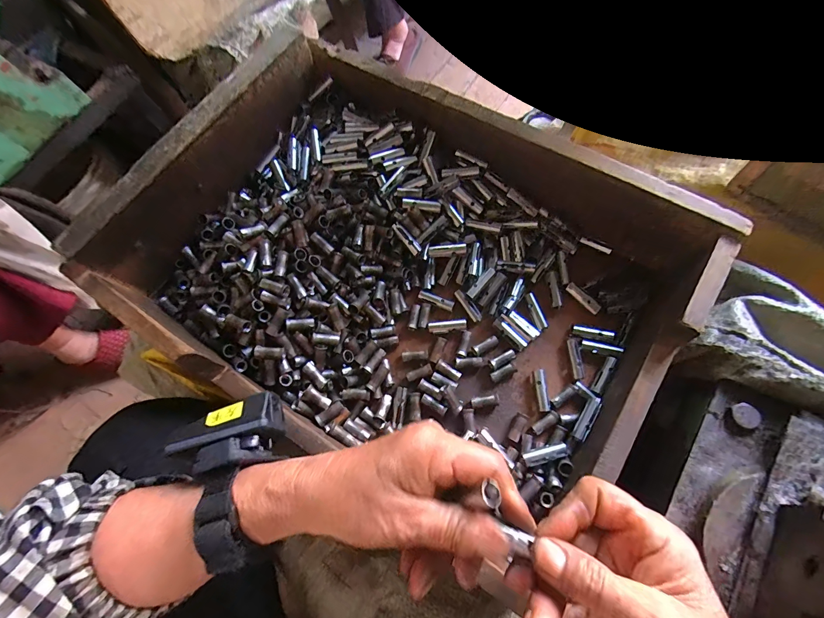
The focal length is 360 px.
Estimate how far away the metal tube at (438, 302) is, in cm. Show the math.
Endpoints: (418, 293), (453, 307)
True size ≈ 3.8 cm
Apparent size = √((453 − 418)² + (307 − 293)²) = 38 px
Distance from the camera = focal length × true size ÷ apparent size = 360 × 3.8 ÷ 38 = 36.0 cm
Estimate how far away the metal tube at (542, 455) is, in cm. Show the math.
Endpoints: (522, 461), (567, 447)
True size ≈ 4.0 cm
Apparent size = √((567 − 522)² + (461 − 447)²) = 47 px
Distance from the camera = focal length × true size ÷ apparent size = 360 × 4.0 ÷ 47 = 30.6 cm
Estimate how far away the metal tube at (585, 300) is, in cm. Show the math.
Endpoints: (566, 285), (599, 311)
True size ≈ 4.1 cm
Apparent size = √((599 − 566)² + (311 − 285)²) = 42 px
Distance from the camera = focal length × true size ÷ apparent size = 360 × 4.1 ÷ 42 = 35.1 cm
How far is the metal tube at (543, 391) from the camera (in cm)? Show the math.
Endpoints: (537, 369), (545, 413)
True size ≈ 4.0 cm
Apparent size = √((545 − 537)² + (413 − 369)²) = 45 px
Distance from the camera = focal length × true size ÷ apparent size = 360 × 4.0 ÷ 45 = 32.0 cm
